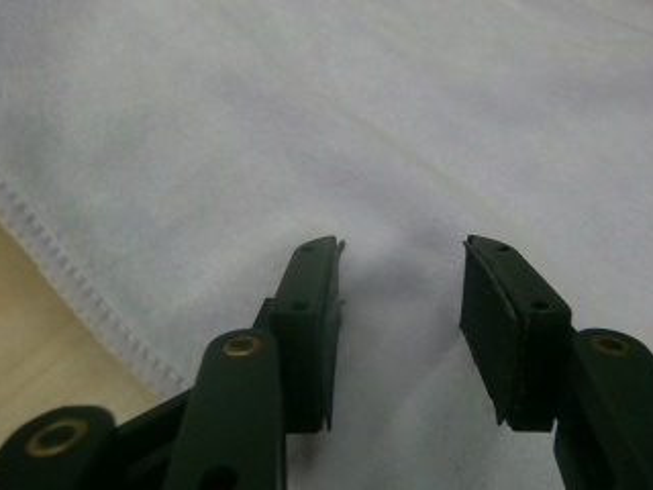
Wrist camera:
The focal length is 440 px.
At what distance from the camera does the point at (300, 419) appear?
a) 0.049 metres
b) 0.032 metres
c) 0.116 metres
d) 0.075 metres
d
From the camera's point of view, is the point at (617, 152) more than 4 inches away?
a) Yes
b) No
a
